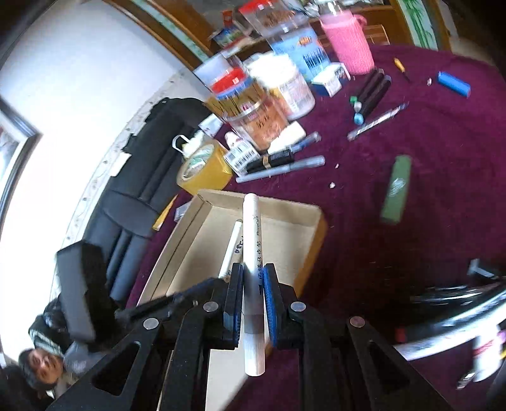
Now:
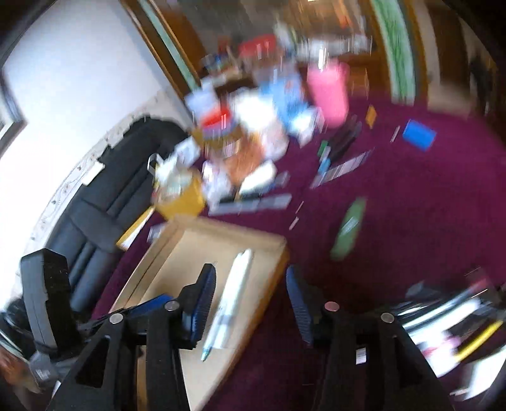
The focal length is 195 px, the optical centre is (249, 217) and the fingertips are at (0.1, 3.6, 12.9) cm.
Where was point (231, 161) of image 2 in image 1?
[252, 127]
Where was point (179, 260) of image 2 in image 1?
[208, 237]
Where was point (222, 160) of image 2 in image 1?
[243, 127]
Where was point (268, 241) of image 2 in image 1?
[302, 210]
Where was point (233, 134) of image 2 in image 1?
[250, 97]
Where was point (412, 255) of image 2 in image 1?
[470, 221]
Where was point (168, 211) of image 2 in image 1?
[193, 187]
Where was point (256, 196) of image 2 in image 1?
[285, 160]
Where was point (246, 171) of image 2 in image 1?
[271, 135]
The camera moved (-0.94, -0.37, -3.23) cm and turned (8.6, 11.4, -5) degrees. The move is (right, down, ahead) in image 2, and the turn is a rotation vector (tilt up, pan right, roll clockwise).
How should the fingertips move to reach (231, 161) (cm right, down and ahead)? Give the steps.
In image 1: (252, 127)
Lens distortion: too large to triangulate
Depth by eye ≈ 31.4 cm
Right of the camera ≈ -3.1 cm
Down from the camera ≈ -9.4 cm
From the fingertips = (right, down, depth) - fingertips = (-3.1, -9.4, 31.4) - (0.1, 3.6, 12.9) = (-3.2, -13.0, 18.5) cm
Would the fingertips close on that exact spot? no
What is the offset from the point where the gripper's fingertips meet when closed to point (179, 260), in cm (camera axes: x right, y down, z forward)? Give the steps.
In image 1: (208, 237)
Lens distortion: too large to triangulate
Depth by eye ≈ 30.1 cm
Right of the camera ≈ -11.7 cm
Down from the camera ≈ 7.0 cm
From the fingertips = (right, down, depth) - fingertips = (-11.7, 7.0, 30.1) - (0.1, 3.6, 12.9) = (-11.8, 3.4, 17.2) cm
Would the fingertips close on that exact spot? no
